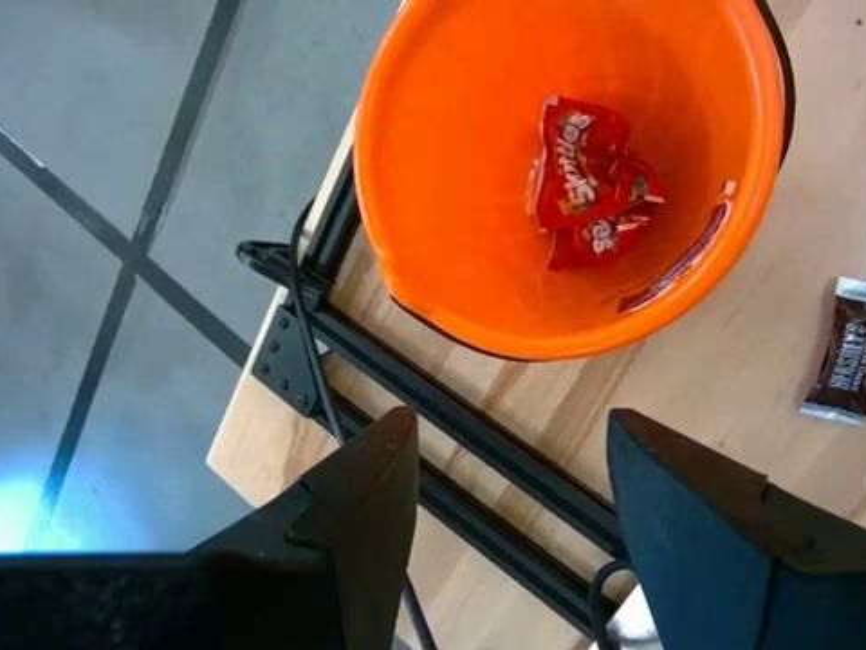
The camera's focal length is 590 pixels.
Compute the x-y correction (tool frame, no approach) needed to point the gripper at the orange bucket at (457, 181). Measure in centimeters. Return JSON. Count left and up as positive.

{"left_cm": 1.3, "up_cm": 2.5}

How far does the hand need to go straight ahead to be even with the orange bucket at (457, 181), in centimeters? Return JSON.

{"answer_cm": 21.3}

